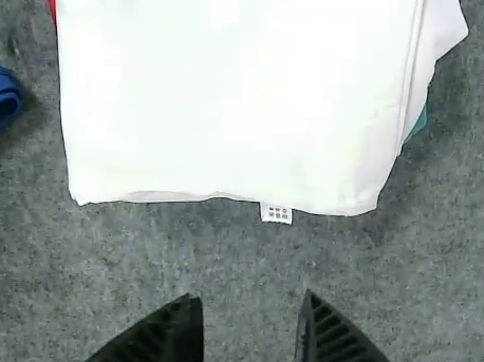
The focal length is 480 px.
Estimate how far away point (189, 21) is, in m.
0.203
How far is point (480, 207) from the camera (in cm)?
29.1
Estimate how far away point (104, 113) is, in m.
0.202
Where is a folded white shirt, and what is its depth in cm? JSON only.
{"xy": [239, 105], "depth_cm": 20.6}
